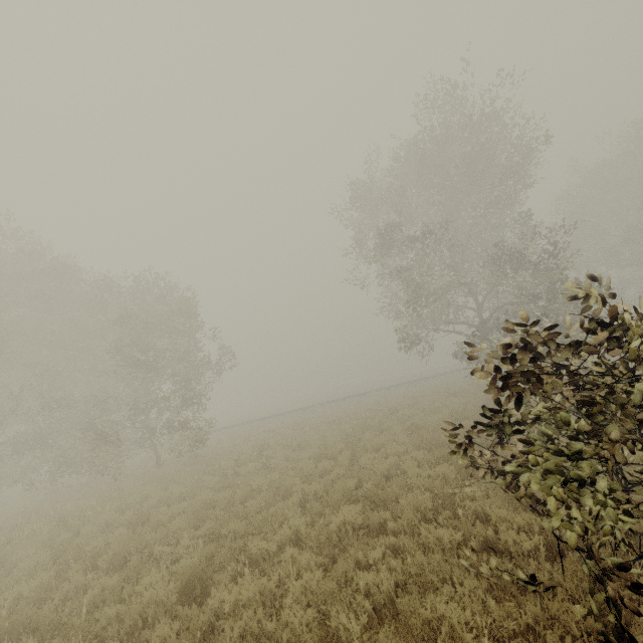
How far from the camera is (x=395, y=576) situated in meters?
5.10

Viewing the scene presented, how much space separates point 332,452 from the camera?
1249cm

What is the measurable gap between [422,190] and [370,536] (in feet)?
63.6

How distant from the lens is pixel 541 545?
4652 millimetres

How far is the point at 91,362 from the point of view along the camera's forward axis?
62.7 ft

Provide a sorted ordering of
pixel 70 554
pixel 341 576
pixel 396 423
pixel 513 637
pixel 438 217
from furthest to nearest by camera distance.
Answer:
pixel 438 217, pixel 396 423, pixel 70 554, pixel 341 576, pixel 513 637

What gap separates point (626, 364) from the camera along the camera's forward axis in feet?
11.2

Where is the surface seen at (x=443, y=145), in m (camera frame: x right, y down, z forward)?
(6.39, -9.23, 16.83)

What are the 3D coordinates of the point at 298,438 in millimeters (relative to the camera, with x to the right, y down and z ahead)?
(-1232, 6377, 17516)

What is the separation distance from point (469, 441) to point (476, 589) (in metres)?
1.91

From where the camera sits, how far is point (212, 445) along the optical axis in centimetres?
2325

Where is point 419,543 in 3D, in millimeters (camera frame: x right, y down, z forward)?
(1738, 3930, 5703)

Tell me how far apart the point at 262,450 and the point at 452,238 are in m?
16.7

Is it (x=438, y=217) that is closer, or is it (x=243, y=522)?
(x=243, y=522)

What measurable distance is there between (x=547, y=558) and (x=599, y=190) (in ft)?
113

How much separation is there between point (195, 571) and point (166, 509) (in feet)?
19.8

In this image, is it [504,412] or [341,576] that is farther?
[341,576]

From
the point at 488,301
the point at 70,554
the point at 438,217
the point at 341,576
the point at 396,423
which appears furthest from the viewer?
the point at 438,217

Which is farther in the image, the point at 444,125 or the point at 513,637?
the point at 444,125

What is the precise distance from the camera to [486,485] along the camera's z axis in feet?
22.7

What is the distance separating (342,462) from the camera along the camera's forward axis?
1093cm

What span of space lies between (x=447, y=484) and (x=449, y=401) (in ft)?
40.5
